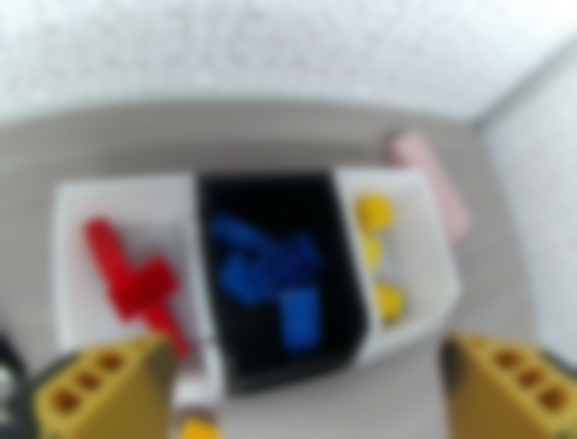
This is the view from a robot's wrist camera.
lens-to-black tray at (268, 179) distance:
24.1 centimeters
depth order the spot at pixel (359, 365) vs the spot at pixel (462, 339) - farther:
The spot at pixel (359, 365)
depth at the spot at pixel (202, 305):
18.9 centimeters
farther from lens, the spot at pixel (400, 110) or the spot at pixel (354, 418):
The spot at pixel (400, 110)
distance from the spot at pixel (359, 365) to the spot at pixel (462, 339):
24.3 centimeters
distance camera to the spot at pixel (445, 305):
28.4 centimeters
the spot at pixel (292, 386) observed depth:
25.7 centimeters
